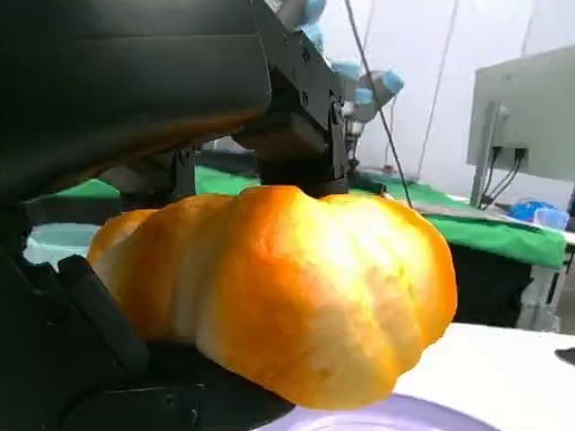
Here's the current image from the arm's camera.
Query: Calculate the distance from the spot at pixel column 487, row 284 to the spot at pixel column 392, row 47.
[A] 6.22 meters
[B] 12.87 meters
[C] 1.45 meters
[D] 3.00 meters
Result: [C]
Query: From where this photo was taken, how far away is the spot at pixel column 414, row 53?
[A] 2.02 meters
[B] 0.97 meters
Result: [A]
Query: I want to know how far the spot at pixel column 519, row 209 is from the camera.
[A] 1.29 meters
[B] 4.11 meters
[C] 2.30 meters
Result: [A]
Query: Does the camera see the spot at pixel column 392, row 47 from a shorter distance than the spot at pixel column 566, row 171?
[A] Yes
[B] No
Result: [B]
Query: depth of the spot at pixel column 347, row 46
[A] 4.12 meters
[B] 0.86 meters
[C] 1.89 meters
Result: [C]
